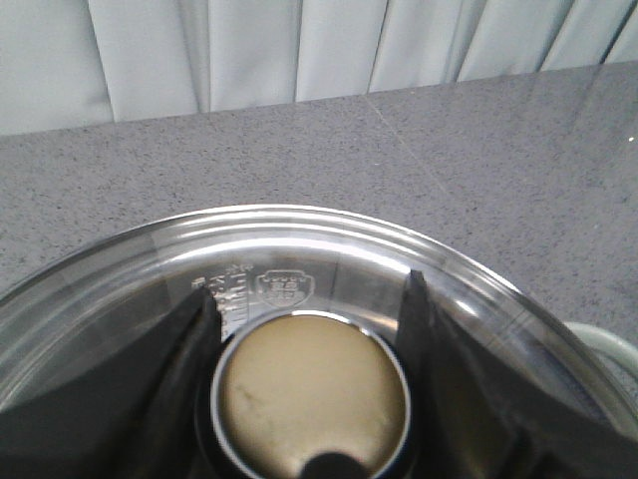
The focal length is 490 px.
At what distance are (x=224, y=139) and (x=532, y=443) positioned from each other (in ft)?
1.472

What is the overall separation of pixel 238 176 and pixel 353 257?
26.2 centimetres

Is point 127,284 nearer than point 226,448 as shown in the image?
No

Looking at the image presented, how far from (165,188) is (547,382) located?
0.337m

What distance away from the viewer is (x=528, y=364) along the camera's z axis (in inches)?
7.06

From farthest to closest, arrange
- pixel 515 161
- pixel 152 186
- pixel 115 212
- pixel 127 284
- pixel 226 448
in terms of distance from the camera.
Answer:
pixel 515 161 > pixel 152 186 > pixel 115 212 > pixel 127 284 > pixel 226 448

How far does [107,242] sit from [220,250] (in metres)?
0.041

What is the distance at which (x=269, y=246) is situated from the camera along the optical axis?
0.200 m

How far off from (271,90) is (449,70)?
0.758 ft

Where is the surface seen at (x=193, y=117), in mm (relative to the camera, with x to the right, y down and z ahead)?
(-130, -103, 504)

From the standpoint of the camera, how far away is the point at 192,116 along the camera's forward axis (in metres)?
0.506

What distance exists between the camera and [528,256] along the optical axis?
0.409m

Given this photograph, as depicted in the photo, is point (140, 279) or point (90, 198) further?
point (90, 198)

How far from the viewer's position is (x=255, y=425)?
89 millimetres

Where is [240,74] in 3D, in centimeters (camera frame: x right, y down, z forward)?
(-8.1, -14.6, 50.2)

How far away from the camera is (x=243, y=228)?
0.198m

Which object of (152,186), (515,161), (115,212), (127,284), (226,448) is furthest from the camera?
(515,161)

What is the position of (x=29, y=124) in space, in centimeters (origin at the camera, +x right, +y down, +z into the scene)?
(-26.5, -8.5, 45.0)

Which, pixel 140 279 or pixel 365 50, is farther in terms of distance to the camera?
pixel 365 50

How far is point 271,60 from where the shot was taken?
1.671 ft

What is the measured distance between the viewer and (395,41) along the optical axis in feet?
1.791

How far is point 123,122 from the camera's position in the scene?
483mm

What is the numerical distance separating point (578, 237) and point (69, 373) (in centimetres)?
41.3
